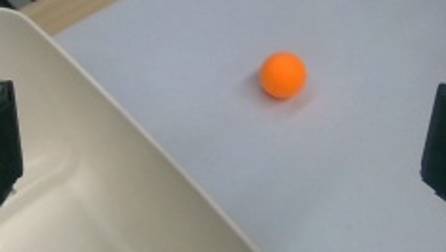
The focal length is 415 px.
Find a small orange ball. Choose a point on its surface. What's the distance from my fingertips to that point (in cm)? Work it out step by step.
Where the fingertips would meet: pixel (220, 96), depth ≈ 11.4 cm
Small orange ball: pixel (280, 73), depth ≈ 35.4 cm
Ahead = object depth - fingertip depth = 35.4 - 11.4 = 24.0 cm
Right of the fingertips ≈ 7.3 cm
Down from the fingertips ≈ -0.4 cm
Straight-line distance = sqrt(ahead^2 + right^2 + down^2) = sqrt(24.0^2 + 7.3^2 + (-0.4)^2) = 25.1 cm
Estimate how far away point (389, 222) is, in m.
0.299
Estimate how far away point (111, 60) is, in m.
0.437
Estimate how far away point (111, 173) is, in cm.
28.9
